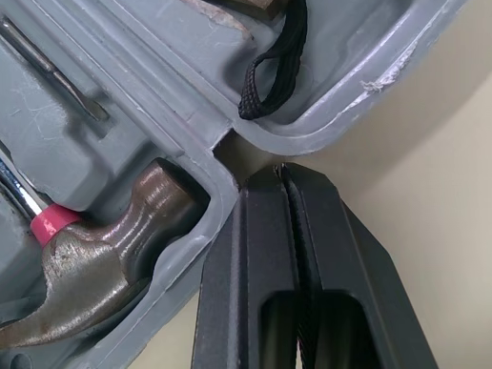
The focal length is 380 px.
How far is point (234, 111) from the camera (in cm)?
9.0
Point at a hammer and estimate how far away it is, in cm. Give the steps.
Location: (81, 283)
Edges: (48, 240), (125, 312)
Apparent span = sqrt((125 - 48)^2 + (312 - 240)^2) = 105 px
Real span ≈ 2.8 cm
Depth = focal length * real span / apparent span = 380 * 2.8 / 105 = 10.1 cm
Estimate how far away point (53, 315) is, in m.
0.09
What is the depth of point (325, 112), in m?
0.09
